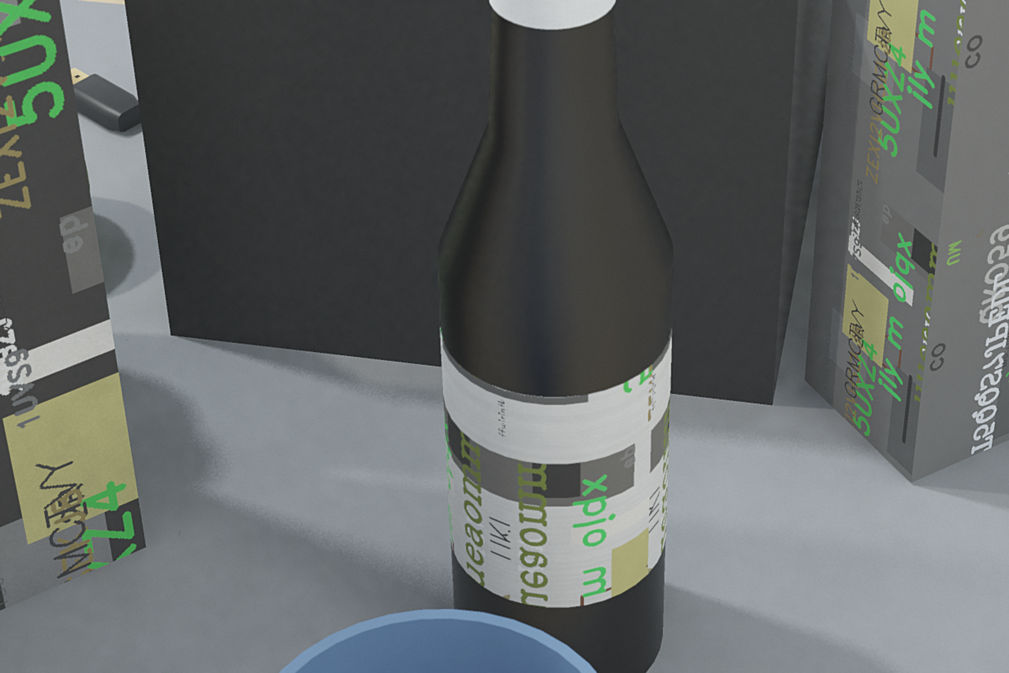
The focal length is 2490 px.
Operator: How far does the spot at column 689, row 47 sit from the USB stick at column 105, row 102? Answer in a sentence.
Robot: The 3D distance between the USB stick at column 105, row 102 and the spot at column 689, row 47 comes to 28.3 centimetres.
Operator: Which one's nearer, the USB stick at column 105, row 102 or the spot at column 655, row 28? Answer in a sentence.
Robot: Between the USB stick at column 105, row 102 and the spot at column 655, row 28, the one that comes first in depth is the spot at column 655, row 28.
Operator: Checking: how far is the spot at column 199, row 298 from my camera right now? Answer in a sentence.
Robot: Along the camera's viewing axis, the spot at column 199, row 298 is 81.3 centimetres out.
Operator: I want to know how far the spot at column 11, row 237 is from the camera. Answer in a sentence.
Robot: From the lens, the spot at column 11, row 237 is about 65.7 centimetres away.
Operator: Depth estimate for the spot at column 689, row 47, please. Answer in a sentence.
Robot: The z-distance from the camera to the spot at column 689, row 47 is 71.4 centimetres.
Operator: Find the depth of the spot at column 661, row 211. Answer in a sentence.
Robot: The distance from the camera to the spot at column 661, row 211 comes out to 75.3 centimetres.
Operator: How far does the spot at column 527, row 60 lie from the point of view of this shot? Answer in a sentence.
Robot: From the viewpoint of this photo, the spot at column 527, row 60 is 57.9 centimetres away.
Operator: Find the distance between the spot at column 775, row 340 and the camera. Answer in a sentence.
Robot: The spot at column 775, row 340 appears at a camera distance of 77.5 centimetres.
